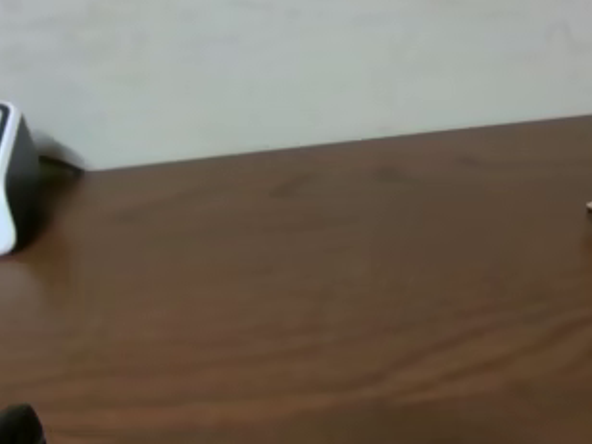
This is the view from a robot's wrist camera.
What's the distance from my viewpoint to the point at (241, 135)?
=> 23.2 inches
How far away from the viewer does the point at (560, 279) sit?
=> 15.3 inches
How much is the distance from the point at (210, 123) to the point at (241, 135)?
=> 1.2 inches
